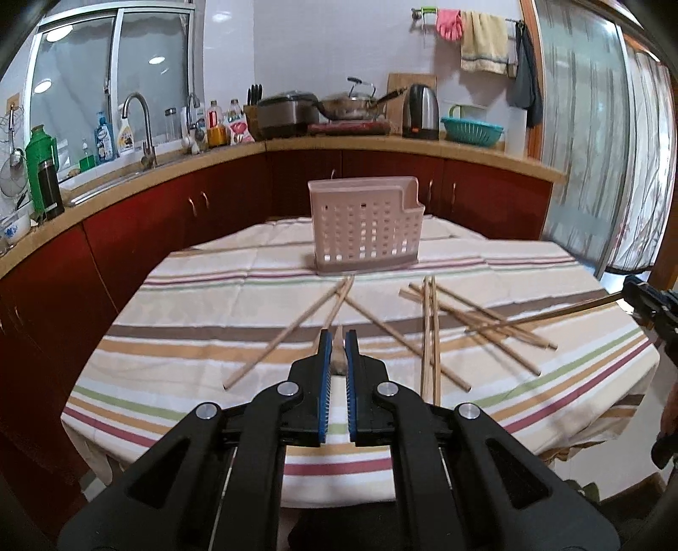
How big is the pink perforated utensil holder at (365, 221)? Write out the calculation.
True size ≈ 15.6 cm
Opposite edges: (364, 178), (371, 270)
Apparent size = √((371 - 364)² + (270 - 178)²) = 92 px
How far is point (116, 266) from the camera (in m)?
0.534
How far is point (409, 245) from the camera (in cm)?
43.2
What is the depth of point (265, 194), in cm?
105.7
